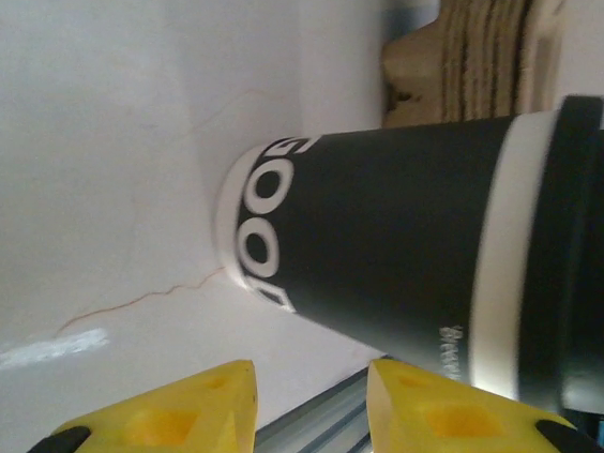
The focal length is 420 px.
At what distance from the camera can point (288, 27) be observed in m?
0.170

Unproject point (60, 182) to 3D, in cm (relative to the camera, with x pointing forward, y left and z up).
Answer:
(10.5, 6.1, 1.1)

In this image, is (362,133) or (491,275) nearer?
(491,275)

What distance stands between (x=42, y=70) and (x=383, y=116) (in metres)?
0.195

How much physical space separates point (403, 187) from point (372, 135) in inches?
1.12

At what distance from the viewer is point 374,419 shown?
8.6 centimetres

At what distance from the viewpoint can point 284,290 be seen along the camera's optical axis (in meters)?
0.135

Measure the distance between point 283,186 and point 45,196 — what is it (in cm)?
6.5

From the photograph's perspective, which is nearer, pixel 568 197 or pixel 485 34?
pixel 568 197

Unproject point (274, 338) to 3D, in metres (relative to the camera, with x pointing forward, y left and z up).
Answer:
(0.192, 0.012, -0.051)

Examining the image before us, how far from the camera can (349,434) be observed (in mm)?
284

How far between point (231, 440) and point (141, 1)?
0.372 feet

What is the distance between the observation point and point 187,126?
136mm

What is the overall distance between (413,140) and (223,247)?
0.076m

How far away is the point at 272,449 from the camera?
202 millimetres

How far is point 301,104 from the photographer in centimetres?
18.5

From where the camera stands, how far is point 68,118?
104 mm

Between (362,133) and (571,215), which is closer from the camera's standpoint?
(571,215)

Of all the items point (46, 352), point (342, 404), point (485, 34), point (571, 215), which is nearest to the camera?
point (571, 215)

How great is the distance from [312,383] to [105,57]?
185mm

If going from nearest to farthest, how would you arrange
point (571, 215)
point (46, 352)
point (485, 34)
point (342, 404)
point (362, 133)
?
point (571, 215) → point (46, 352) → point (362, 133) → point (485, 34) → point (342, 404)

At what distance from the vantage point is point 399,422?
64mm

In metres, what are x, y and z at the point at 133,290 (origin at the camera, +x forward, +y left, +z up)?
(0.127, 0.051, -0.019)
